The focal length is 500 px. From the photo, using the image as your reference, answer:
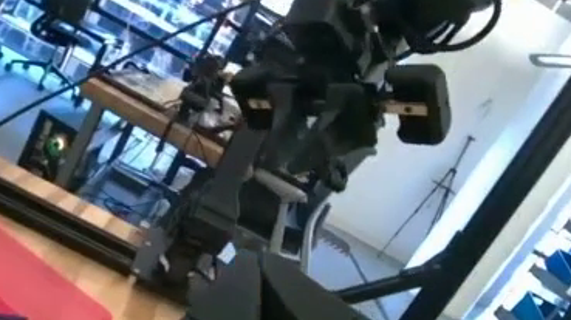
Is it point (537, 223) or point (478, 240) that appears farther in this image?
point (537, 223)

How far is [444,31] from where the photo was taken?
44.6 centimetres

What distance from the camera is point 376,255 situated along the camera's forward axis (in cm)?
503.6

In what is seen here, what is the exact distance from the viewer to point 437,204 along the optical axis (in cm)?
507.4

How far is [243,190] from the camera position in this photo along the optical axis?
75.3 cm

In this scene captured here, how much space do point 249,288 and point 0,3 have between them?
496.3 centimetres

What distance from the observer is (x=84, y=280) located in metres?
0.645

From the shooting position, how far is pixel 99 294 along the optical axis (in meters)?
0.636

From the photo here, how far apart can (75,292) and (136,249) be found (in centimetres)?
26.8

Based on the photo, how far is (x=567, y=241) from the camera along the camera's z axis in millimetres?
4633

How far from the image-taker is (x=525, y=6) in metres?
4.714

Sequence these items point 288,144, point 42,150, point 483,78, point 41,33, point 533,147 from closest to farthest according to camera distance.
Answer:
1. point 288,144
2. point 533,147
3. point 42,150
4. point 41,33
5. point 483,78

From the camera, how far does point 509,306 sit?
4672 mm

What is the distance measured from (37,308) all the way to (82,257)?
0.188 metres

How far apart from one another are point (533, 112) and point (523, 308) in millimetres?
1695

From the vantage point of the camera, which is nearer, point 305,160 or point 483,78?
point 305,160

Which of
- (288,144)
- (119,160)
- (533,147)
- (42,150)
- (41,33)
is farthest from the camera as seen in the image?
(41,33)

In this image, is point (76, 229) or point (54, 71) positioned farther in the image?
point (54, 71)

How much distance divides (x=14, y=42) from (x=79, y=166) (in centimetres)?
295.0

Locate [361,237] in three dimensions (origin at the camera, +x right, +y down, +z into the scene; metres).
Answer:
(0.726, 0.767, 5.039)

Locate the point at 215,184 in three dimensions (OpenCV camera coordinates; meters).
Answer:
(-0.102, 0.036, 0.717)

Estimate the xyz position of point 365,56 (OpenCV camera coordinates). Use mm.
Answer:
(62, -82, 420)

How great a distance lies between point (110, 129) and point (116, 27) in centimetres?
183.4
